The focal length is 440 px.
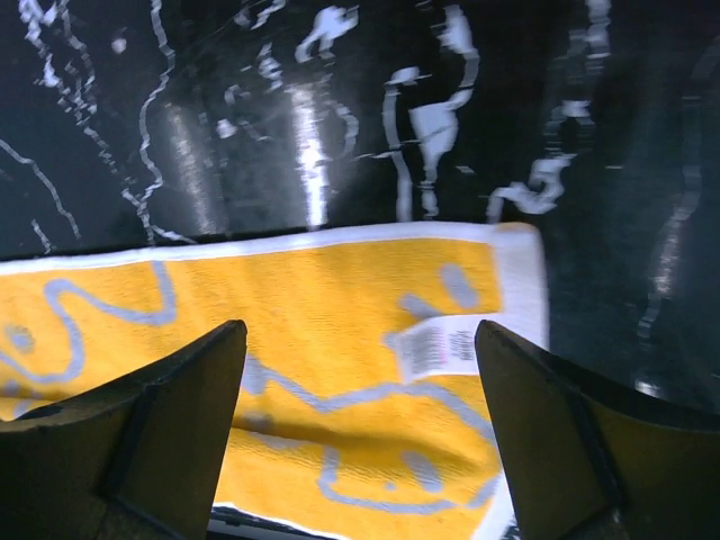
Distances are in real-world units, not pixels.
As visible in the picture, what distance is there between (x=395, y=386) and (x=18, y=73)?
0.207 metres

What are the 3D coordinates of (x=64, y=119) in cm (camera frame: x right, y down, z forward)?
(-12.6, -6.5, 18.3)

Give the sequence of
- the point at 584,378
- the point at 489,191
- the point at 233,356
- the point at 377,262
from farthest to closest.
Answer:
1. the point at 377,262
2. the point at 489,191
3. the point at 233,356
4. the point at 584,378

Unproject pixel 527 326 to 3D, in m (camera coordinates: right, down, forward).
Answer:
(0.066, 0.021, 0.179)

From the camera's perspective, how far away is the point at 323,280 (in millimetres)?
189

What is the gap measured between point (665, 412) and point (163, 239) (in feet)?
0.642

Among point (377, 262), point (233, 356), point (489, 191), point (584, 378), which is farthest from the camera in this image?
point (377, 262)

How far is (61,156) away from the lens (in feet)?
0.632

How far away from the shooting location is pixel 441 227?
0.167 metres

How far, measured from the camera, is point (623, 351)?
178mm

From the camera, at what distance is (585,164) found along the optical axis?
148 millimetres

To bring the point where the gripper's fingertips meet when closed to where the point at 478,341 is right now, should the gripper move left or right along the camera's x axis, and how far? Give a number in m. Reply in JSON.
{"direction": "right", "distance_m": 0.041}

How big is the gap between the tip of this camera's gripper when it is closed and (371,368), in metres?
0.060

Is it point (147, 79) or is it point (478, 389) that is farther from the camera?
point (478, 389)

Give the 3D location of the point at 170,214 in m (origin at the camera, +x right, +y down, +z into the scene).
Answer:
(-0.086, -0.027, 0.194)

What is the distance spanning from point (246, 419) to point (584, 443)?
19.8cm

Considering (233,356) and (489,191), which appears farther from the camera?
(489,191)

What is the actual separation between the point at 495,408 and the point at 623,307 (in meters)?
0.079

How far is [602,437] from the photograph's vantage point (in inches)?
2.80

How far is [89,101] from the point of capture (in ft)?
0.580

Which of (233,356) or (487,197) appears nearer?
(233,356)

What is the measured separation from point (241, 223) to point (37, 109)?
3.85 inches

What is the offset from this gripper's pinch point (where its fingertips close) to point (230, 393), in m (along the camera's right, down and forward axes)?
(-0.039, 0.016, -0.017)

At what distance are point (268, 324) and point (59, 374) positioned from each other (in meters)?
0.150

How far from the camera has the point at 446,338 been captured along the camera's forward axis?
0.188 m

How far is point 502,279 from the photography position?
0.171m

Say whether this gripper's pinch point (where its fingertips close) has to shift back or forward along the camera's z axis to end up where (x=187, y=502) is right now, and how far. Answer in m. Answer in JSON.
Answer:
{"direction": "back", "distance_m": 0.048}
